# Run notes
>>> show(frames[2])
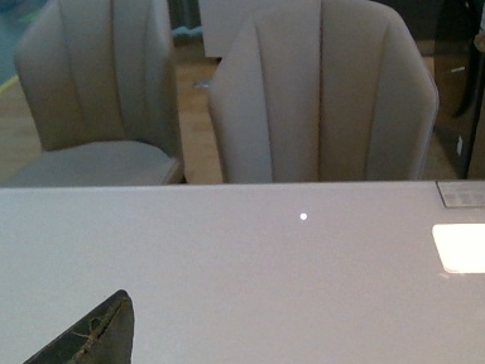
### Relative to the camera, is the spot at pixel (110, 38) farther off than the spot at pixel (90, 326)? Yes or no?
Yes.

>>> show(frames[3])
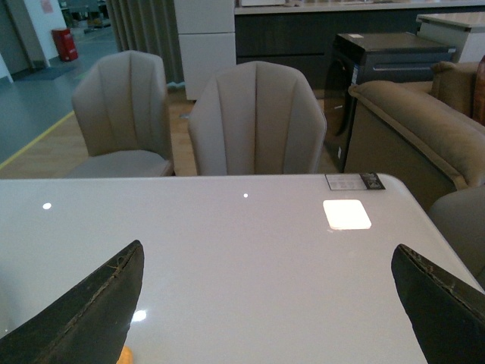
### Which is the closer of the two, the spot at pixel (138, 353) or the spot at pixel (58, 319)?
The spot at pixel (58, 319).

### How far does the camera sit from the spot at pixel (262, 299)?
0.51 meters.

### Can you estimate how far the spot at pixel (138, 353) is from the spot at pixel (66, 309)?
0.44 meters.

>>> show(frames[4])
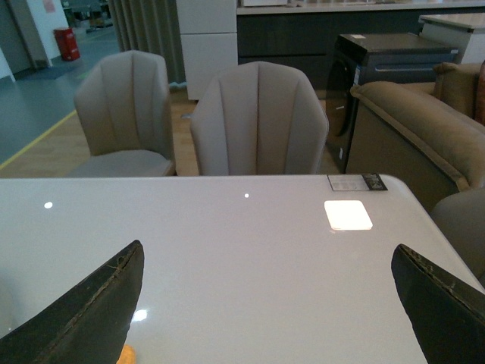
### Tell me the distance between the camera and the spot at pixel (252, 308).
0.50 meters.

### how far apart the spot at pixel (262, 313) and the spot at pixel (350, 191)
0.43 meters.

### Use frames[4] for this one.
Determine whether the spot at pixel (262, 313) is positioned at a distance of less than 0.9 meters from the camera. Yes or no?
Yes.

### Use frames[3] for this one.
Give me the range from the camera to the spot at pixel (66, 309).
0.07 meters.

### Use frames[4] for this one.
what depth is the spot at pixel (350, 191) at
0.78 meters.

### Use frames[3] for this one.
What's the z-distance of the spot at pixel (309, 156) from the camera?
0.96 meters.

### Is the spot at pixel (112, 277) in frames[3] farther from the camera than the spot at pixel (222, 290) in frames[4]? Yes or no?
No.

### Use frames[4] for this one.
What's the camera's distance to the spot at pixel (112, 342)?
0.08 meters.

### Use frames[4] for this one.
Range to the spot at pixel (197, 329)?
0.47 meters.

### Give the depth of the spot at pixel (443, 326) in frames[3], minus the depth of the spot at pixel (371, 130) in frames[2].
-0.93 meters.

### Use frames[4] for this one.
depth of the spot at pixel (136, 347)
0.44 meters.

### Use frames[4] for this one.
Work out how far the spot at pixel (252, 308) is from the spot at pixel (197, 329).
0.10 meters.

